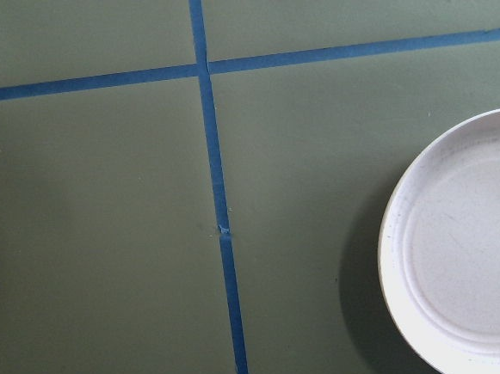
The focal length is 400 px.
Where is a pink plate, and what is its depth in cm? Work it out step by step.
Location: (455, 266)
Endpoints: (440, 136), (440, 371)
Size in the image = 371 - 136 = 235 px
Physical size ~ 18.3 cm
Depth = focal length * physical size / size in the image = 400 * 18.3 / 235 = 31.1 cm
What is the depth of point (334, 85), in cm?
32.5
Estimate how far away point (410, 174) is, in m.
0.306
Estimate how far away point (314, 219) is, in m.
0.334
